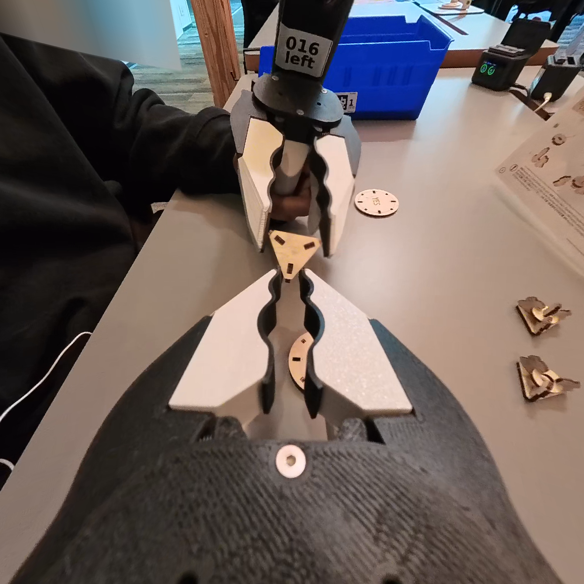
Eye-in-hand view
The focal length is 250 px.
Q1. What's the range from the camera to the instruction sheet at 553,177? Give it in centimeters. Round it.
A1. Approx. 25 centimeters

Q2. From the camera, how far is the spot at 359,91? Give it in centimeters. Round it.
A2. Approx. 40 centimeters

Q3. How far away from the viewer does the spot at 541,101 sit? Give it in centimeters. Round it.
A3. Approx. 46 centimeters

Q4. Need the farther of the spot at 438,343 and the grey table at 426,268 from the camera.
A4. The grey table at 426,268

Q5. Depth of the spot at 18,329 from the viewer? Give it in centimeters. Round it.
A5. Approx. 18 centimeters

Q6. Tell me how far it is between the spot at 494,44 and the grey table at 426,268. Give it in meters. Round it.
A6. Approx. 0.77 meters

